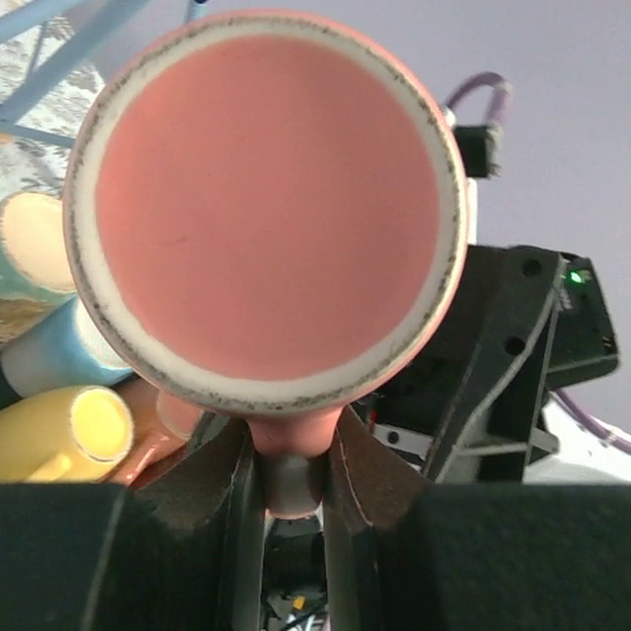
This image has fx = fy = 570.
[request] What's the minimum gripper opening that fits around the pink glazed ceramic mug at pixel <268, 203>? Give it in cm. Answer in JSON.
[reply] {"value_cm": 5.8}
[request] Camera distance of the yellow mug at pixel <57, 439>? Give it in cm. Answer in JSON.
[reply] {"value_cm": 37.8}
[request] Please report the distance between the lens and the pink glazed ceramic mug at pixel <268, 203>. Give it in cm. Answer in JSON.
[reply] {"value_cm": 8.0}
